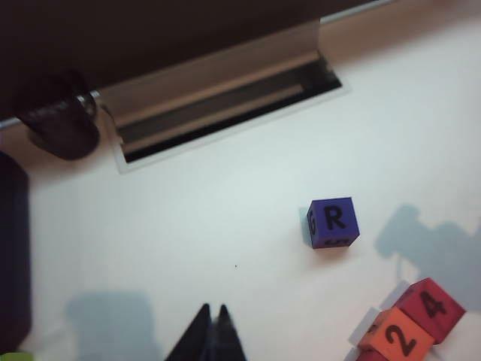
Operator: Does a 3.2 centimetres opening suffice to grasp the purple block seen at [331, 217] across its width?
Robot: no
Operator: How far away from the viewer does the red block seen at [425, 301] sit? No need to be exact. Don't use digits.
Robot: thirty-eight centimetres
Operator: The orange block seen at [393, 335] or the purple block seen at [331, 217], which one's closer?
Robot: the orange block
